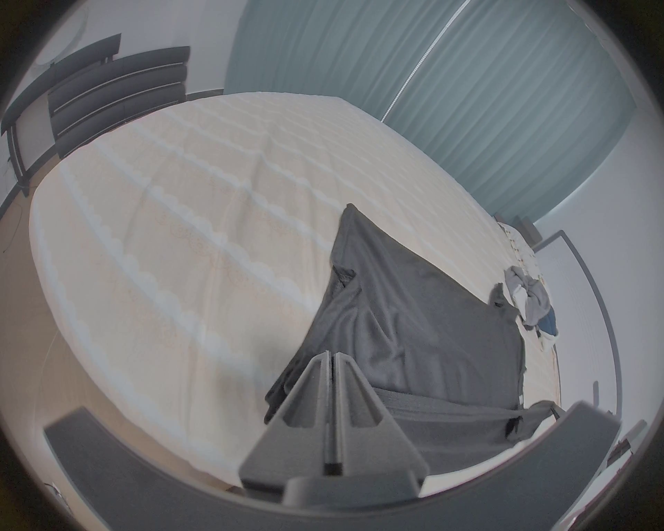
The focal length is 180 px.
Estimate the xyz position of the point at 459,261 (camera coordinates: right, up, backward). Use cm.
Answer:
(29.3, 1.0, -35.8)

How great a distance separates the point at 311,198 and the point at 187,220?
0.16 metres

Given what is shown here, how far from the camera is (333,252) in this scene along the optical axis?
0.696 ft

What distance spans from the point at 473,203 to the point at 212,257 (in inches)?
48.47

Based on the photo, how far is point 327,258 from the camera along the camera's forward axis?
20.7cm

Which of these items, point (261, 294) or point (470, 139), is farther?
point (470, 139)

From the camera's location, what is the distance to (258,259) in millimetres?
169

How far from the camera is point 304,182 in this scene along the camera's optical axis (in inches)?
10.20

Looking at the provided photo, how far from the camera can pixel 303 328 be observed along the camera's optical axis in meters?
0.15

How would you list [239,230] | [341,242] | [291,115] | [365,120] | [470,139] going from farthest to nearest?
[470,139] > [365,120] > [291,115] > [341,242] > [239,230]

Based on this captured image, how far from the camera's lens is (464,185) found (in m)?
1.26

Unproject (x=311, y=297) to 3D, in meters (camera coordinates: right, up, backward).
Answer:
(-0.019, -0.031, -0.174)

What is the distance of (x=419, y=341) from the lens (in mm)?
191

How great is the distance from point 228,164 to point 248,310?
211 mm

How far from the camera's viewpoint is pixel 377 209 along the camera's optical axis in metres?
0.30

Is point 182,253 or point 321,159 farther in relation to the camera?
point 321,159

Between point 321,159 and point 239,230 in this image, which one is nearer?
point 239,230

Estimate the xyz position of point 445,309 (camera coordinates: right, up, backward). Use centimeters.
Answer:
(17.3, -6.6, -24.0)

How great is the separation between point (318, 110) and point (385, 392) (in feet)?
2.57

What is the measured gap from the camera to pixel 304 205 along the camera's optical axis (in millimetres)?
233

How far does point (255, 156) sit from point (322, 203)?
0.13 metres

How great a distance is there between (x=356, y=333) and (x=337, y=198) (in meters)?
0.20

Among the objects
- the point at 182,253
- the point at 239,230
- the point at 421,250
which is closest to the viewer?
the point at 182,253
